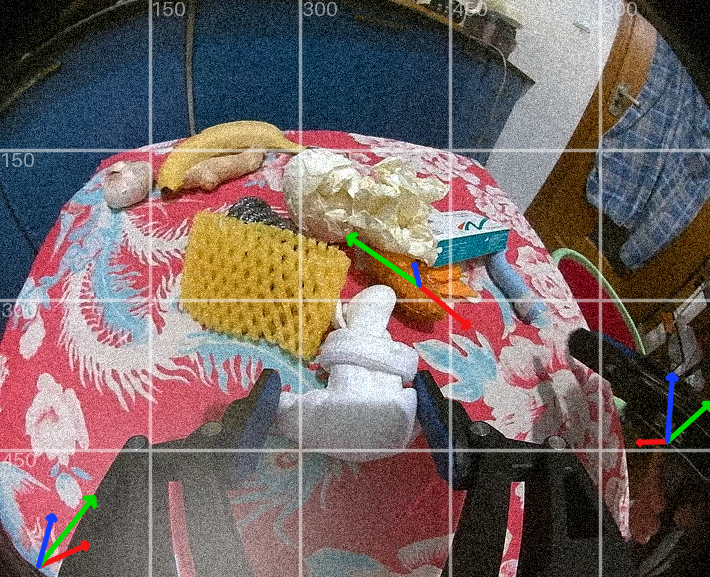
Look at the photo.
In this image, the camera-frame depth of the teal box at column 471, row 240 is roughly 17.1 cm.
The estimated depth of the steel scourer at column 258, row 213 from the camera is 13.9 cm.
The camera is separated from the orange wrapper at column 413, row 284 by 14.5 cm.
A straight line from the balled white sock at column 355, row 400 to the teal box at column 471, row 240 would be 13.5 cm long.
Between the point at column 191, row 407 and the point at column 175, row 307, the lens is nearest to the point at column 191, row 407.
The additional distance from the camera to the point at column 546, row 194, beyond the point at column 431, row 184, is 75.2 cm.
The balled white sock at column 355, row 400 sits 9.7 cm from the camera.
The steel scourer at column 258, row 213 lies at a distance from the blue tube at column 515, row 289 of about 18.8 cm.
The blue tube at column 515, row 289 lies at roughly 18.3 cm from the camera.
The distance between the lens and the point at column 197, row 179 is 19.0 cm.
